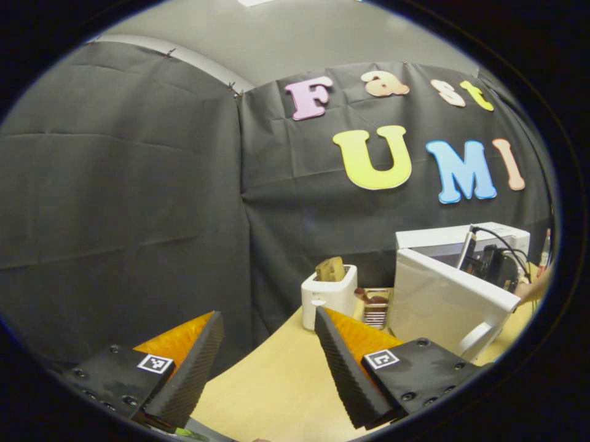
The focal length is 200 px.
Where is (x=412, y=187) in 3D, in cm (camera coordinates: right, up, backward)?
(51.3, 16.2, -73.5)

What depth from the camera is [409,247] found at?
0.428 m

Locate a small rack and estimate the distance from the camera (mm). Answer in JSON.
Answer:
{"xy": [375, 304], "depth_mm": 465}

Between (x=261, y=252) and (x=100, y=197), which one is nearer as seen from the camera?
(x=100, y=197)

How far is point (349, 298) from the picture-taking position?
50.2cm

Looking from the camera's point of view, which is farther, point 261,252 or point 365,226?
point 261,252

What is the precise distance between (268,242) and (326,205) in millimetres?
340

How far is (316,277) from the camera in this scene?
577 millimetres

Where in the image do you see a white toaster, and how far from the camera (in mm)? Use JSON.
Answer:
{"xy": [327, 294], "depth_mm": 467}

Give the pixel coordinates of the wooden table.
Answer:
(272, 387)

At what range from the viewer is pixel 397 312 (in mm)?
423

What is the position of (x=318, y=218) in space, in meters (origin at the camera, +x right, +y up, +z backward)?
(0.103, 0.011, -0.867)

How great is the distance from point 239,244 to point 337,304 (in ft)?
1.881

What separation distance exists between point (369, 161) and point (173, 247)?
0.892 meters

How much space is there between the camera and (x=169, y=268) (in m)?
0.571

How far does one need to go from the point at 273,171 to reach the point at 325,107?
1.731ft

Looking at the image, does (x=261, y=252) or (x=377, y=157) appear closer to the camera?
(x=377, y=157)

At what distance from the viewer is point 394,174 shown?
757 mm

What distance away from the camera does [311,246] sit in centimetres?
88.6

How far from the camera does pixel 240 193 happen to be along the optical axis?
0.955 m

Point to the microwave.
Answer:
(481, 236)
